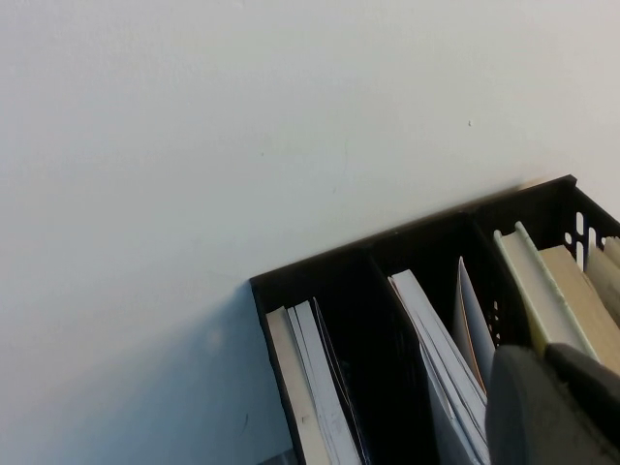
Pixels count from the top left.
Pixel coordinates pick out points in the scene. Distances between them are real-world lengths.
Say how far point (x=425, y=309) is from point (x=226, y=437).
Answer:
About 235 millimeters
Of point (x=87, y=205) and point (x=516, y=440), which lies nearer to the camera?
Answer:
Point (x=516, y=440)
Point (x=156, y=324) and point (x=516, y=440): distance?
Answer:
About 311 millimeters
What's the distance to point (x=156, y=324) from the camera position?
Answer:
About 374 millimeters
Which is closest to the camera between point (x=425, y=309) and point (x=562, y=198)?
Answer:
Point (x=425, y=309)
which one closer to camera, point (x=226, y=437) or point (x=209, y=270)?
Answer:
Point (x=209, y=270)
